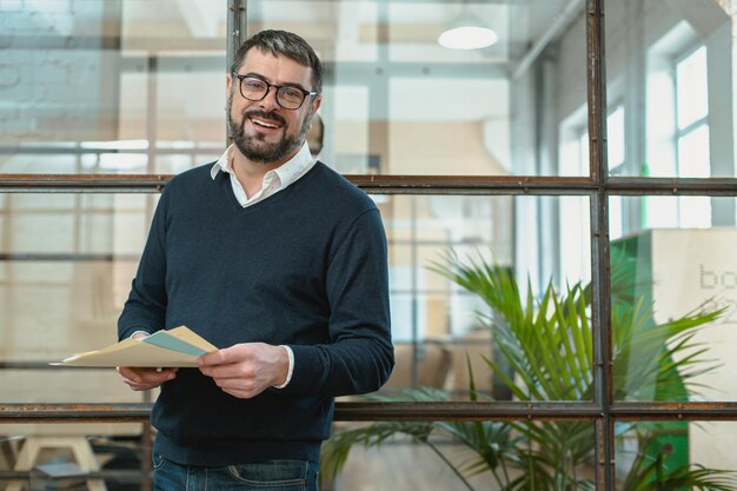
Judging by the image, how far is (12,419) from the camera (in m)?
1.72

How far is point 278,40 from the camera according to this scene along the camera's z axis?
1.47 metres

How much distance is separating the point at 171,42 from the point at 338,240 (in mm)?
931

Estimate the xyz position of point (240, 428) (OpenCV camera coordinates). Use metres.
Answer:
(-0.21, 0.29, 1.37)

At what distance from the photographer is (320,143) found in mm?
2018

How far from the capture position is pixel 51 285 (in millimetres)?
1870

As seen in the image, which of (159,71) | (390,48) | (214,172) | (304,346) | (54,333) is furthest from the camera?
(390,48)

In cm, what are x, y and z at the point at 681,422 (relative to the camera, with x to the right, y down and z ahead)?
(65, 37, 178)

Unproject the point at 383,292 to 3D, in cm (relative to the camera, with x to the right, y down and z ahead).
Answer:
(2, 8, 141)

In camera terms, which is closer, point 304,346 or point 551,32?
point 304,346

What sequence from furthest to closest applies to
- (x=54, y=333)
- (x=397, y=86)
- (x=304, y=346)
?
1. (x=397, y=86)
2. (x=54, y=333)
3. (x=304, y=346)

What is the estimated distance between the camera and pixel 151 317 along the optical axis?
1540mm

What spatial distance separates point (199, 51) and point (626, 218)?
3.46ft

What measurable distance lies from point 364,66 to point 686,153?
1764mm

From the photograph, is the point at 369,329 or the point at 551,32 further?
the point at 551,32

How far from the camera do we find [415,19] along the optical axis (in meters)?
2.93

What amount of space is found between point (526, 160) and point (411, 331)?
62 cm

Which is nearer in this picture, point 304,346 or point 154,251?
point 304,346

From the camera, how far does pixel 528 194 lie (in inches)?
70.6

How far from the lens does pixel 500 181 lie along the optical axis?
70.4 inches

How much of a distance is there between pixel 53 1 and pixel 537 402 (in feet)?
4.42

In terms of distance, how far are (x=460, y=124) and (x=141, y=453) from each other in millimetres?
2937

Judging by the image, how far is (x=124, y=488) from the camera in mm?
1766
